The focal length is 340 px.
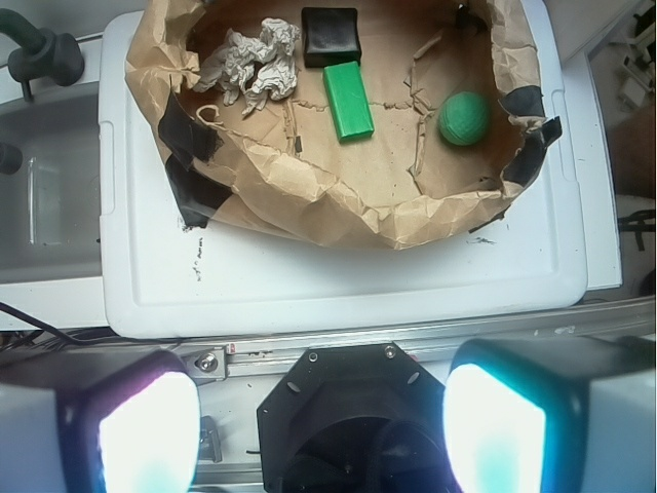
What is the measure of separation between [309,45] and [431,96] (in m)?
0.111

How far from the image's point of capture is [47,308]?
30.5 cm

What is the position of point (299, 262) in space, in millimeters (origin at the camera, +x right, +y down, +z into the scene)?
(-11, 9, 289)

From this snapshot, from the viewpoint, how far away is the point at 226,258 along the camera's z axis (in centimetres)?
29.0

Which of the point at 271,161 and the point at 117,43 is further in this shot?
the point at 117,43

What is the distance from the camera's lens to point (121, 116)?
11.78 inches

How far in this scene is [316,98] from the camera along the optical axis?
287 millimetres

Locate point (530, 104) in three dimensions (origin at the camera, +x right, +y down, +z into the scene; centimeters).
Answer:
(12.1, -8.1, 17.8)

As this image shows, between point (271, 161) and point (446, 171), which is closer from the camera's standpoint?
point (271, 161)

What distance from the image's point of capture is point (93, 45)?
319 mm

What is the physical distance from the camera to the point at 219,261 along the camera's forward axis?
0.290 meters

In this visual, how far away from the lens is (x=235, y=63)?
0.261 m

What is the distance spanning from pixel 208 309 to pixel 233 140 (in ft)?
0.532

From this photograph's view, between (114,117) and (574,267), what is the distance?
17.20 inches

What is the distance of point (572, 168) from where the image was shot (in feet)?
0.950

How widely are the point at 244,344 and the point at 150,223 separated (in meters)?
0.134

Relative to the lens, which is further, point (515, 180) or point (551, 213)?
point (551, 213)

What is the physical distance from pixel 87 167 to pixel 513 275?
405 millimetres

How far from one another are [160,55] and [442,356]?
303 millimetres

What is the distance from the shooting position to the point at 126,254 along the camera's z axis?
29.2cm

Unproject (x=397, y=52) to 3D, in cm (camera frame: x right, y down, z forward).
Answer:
(7.5, -17.3, 28.8)
